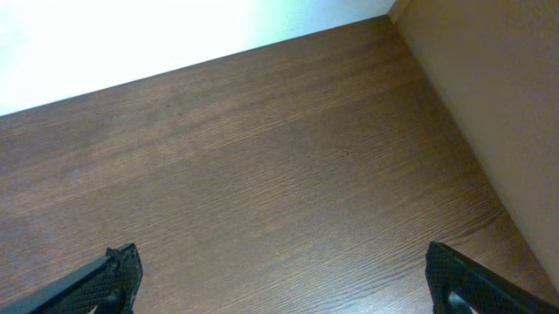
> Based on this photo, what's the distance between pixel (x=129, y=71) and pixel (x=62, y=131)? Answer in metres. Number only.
0.126
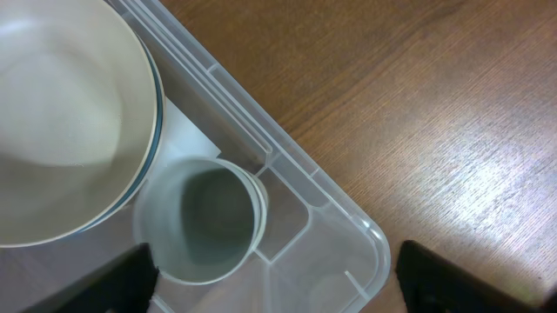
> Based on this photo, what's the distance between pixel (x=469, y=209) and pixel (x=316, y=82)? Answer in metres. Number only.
0.213
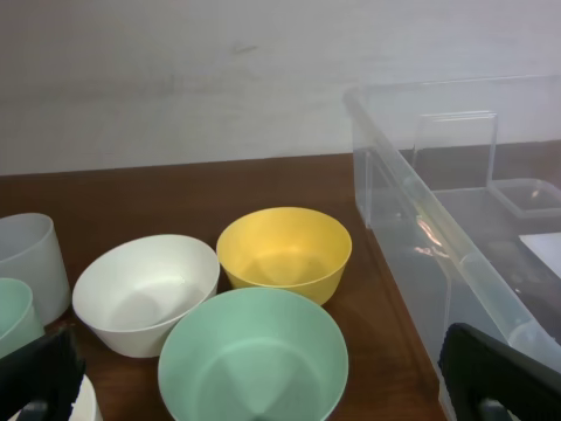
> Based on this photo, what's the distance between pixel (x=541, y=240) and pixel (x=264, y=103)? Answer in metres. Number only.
0.394
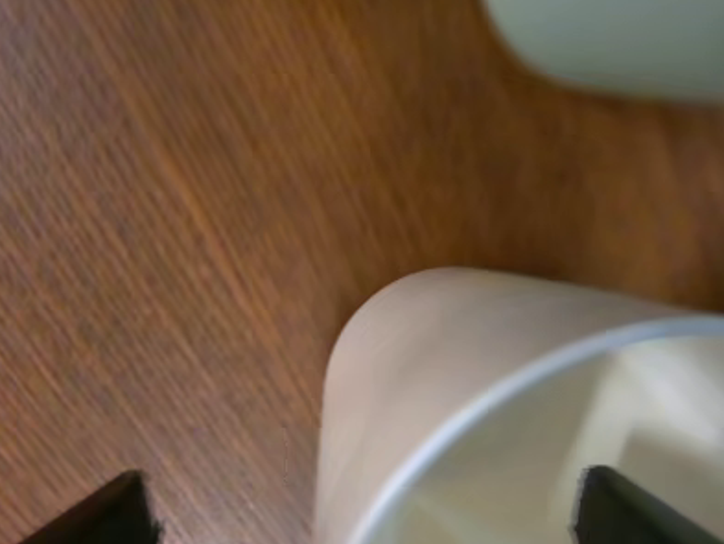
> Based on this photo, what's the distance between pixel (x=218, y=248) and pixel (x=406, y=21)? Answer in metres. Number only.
0.064
